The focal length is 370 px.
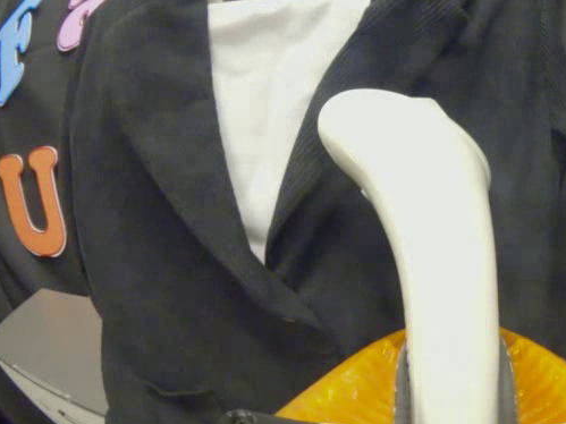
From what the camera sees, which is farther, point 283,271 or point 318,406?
point 283,271

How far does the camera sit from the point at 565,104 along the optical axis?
0.620 ft

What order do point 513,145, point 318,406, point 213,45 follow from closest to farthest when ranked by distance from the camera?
point 318,406, point 513,145, point 213,45

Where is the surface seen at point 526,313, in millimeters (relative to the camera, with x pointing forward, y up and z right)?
(213, -91, 168)

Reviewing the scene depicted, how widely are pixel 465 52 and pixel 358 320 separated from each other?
0.21 meters

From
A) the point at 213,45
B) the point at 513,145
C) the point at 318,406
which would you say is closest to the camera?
the point at 318,406

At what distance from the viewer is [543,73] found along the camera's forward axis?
0.19 meters

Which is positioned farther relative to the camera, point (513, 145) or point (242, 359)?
point (242, 359)

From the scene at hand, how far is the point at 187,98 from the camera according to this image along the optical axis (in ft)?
0.71

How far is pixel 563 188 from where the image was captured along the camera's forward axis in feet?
0.68

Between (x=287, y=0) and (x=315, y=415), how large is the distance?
25.3cm

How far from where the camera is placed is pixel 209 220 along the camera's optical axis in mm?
212

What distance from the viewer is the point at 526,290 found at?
0.690 ft

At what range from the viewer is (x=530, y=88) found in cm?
18.7

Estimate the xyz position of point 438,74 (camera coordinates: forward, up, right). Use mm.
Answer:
(196, 99, 90)

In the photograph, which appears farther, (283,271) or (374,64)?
(283,271)

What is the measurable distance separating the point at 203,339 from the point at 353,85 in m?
0.22

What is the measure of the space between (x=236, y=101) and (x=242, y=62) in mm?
29

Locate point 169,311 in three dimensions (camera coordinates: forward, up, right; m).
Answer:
(0.249, -0.079, -0.091)

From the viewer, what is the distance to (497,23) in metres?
0.19

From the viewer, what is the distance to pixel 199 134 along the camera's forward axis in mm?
217

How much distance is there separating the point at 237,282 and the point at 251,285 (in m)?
0.01

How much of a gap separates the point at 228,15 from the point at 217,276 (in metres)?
0.20
